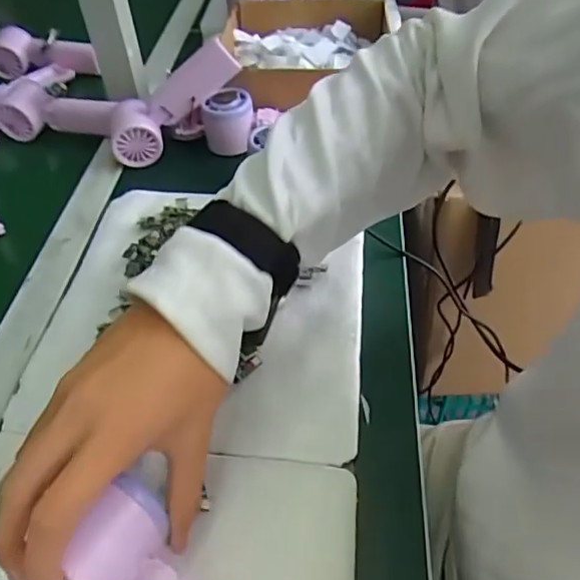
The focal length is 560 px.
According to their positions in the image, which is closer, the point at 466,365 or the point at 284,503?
the point at 284,503

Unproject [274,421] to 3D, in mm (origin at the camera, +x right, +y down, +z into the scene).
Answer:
(-11, 90, 387)

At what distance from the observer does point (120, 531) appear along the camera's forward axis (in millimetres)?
274

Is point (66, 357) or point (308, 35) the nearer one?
point (66, 357)

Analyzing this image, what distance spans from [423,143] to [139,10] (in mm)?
861

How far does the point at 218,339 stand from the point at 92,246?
28.4 centimetres

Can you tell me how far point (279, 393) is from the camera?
401 mm

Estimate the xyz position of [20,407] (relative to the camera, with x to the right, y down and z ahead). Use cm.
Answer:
(-19.5, 8.4, 39.4)

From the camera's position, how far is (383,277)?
505 millimetres

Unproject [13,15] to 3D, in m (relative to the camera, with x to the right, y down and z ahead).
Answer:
(-0.534, -0.531, 1.039)

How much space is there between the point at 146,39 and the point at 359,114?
885 mm

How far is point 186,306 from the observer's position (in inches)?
11.03

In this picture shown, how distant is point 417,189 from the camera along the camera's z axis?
398mm

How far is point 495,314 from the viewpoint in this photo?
0.628 meters

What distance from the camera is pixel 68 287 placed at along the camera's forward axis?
1.588 ft

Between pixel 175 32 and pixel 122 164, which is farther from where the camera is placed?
pixel 175 32

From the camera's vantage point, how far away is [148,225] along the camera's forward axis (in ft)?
1.687

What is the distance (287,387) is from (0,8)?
1.040 metres

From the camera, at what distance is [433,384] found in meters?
0.752

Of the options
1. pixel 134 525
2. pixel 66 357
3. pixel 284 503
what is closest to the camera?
pixel 134 525

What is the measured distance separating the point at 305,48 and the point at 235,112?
15.8cm

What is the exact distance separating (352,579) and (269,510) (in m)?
0.059

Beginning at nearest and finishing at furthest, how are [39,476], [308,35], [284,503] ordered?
[39,476] < [284,503] < [308,35]
